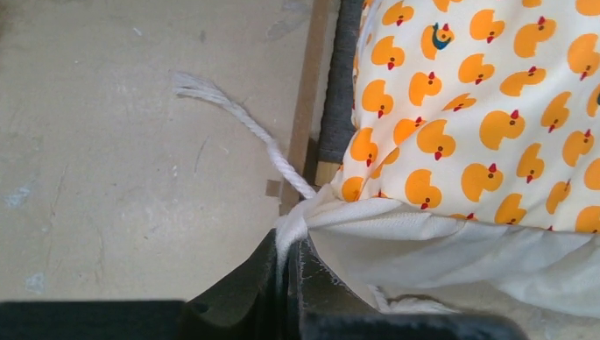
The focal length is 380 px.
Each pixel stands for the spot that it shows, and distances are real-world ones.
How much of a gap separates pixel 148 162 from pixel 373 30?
0.685 feet

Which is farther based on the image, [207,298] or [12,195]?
[12,195]

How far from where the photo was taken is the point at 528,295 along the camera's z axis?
0.208m

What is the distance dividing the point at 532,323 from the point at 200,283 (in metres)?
0.265

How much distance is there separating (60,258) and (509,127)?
32.0 centimetres

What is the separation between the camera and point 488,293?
293 mm

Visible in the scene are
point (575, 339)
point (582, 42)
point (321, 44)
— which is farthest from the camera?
point (575, 339)

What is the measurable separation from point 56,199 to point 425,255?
0.920ft

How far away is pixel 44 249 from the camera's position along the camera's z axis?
0.296 metres

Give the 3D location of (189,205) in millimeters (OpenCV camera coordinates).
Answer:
(-87, 28, 299)

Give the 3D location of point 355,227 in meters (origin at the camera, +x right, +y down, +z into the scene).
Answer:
(0.022, 0.023, 0.150)

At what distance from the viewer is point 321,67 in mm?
193

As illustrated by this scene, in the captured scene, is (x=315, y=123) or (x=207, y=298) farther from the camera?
(x=315, y=123)

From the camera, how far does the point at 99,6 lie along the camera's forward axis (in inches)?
12.24

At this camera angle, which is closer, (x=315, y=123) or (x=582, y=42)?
(x=582, y=42)

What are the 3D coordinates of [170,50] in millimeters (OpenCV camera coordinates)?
(-105, -97, 308)

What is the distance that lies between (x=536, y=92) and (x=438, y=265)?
8.8 centimetres

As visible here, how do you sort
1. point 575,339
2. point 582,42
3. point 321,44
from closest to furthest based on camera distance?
point 582,42, point 321,44, point 575,339

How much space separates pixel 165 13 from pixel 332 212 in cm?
25.0

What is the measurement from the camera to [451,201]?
0.148 metres

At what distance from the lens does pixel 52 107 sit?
30.4 cm

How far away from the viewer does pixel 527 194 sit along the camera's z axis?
0.155m

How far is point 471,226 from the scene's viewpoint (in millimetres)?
156
